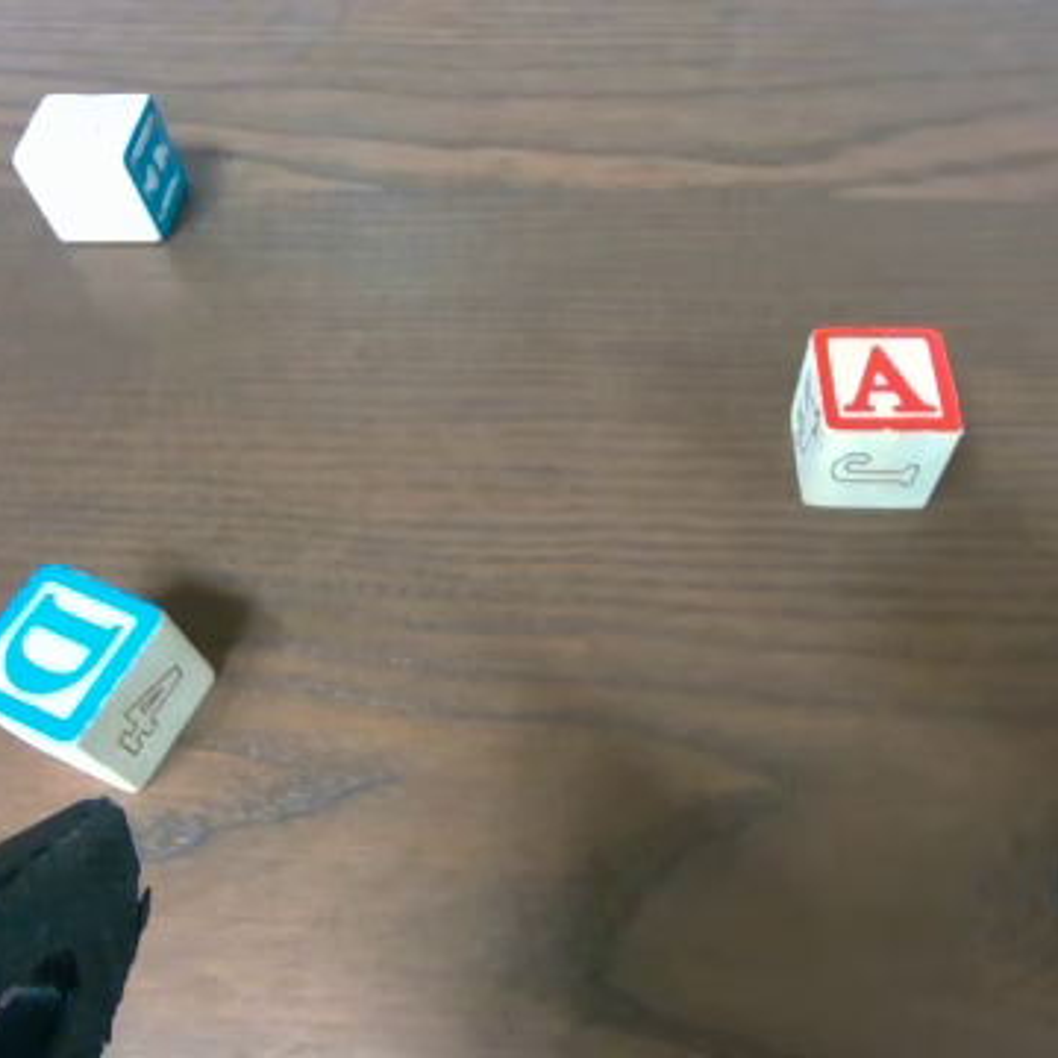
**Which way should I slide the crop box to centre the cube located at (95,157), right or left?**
Left.

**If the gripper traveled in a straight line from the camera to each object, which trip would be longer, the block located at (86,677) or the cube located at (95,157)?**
The cube.

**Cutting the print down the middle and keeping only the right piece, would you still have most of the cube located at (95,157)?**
No.

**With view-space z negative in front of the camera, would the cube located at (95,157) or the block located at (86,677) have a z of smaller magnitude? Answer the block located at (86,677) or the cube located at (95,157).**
The block.

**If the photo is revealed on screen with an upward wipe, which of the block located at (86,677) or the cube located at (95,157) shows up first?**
The block.

